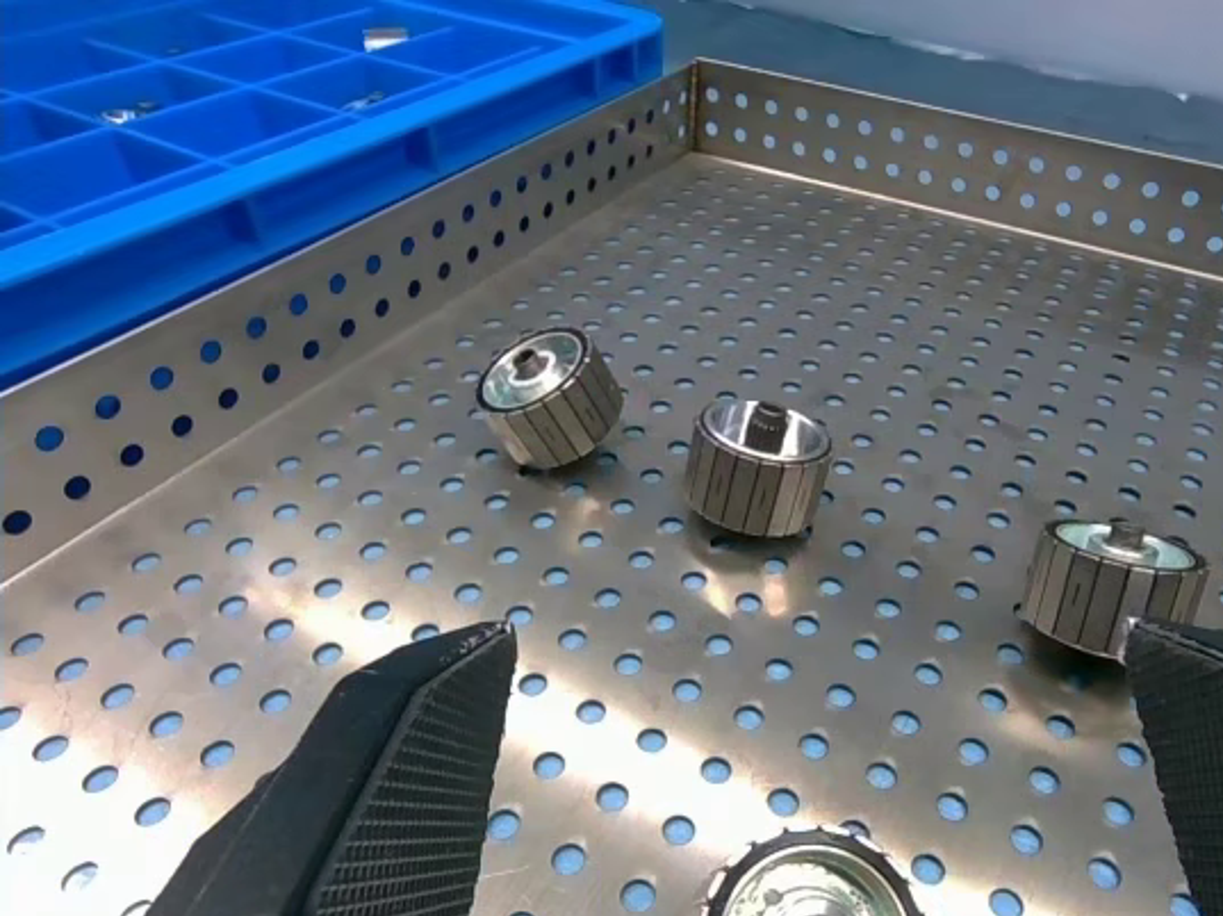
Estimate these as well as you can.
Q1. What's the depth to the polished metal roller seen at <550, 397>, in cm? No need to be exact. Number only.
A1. 25

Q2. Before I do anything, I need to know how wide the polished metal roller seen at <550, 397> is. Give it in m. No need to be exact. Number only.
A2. 0.04

